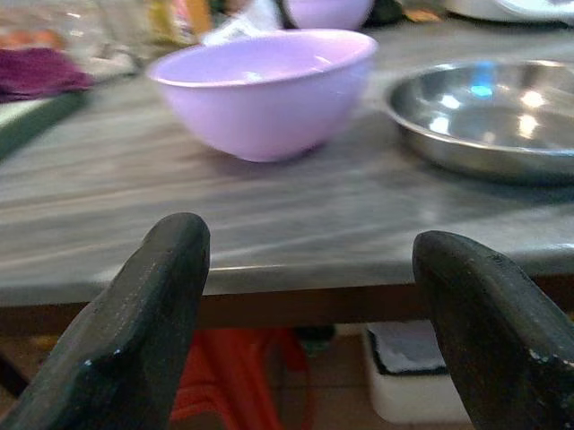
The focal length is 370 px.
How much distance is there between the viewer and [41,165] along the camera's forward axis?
29.6 cm

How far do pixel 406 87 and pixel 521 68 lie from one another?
0.085 metres

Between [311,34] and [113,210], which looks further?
[311,34]

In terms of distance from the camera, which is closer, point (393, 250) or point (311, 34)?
point (393, 250)

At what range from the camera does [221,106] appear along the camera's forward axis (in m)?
0.197

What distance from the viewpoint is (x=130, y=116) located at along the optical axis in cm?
37.3

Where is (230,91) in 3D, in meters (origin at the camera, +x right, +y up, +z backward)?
(-0.031, 0.063, -0.189)

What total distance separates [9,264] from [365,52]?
8.90 inches

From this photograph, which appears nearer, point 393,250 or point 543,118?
point 393,250

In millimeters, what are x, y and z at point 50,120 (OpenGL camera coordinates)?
(-249, 97, -376)

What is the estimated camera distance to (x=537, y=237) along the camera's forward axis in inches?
6.46

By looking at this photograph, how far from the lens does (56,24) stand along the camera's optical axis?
25.58 inches

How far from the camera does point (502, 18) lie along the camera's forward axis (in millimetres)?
490

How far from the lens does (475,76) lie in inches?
10.35

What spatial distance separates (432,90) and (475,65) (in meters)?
0.039

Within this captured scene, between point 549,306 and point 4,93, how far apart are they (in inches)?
20.12

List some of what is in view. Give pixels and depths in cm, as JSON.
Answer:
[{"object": "lilac bowl", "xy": [264, 90], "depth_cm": 18.7}]

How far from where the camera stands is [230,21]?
23.35 inches
